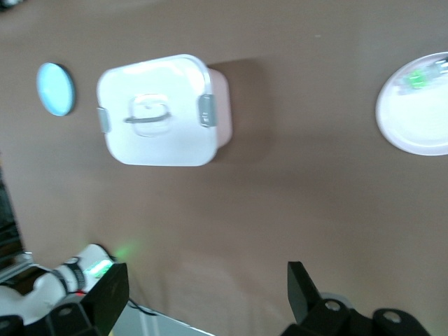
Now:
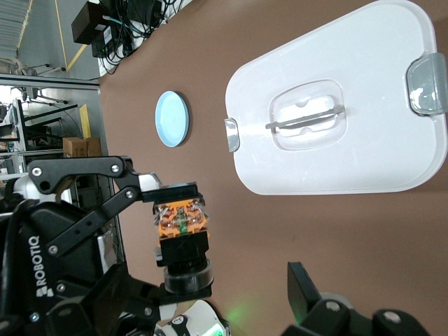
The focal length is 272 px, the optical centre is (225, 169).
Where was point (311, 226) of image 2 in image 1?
[169, 183]
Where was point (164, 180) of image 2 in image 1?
[52, 146]
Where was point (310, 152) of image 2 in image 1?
[154, 139]
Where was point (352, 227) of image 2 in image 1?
[193, 183]
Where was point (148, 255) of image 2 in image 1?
[41, 213]
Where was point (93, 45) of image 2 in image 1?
out of view
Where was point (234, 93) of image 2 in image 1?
[105, 89]
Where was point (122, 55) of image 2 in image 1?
out of view
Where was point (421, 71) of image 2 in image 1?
[203, 102]
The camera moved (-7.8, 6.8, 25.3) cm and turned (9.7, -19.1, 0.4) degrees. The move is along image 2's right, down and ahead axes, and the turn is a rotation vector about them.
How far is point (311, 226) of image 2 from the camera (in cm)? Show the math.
Same point in image 1: (169, 183)
Lens distortion: small
With the camera's turn undone = (169, 183) rotated by (-9.7, 19.1, -0.4) degrees = (261, 230)
Disparity in x = 261 - 311 = -50 px
Pixels from centre = 261 - 225 = 36 px
Depth = (focal length · move right - pixels from centre · move ahead) / disparity = (272 · (-7.8) - 36 · 25.3) / (-50) = (-2121.6 - 910.8) / (-50) = -3032.4 / (-50) = 60.6 cm
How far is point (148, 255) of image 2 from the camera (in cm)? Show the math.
Same point in image 1: (41, 213)
Lens distortion: small
With the camera's turn undone = (41, 213) rotated by (-9.7, 19.1, -0.4) degrees = (148, 253)
Disparity in y = 253 - 255 = -2 px, too small to triangulate
Depth by eye ≈ 120.6 cm
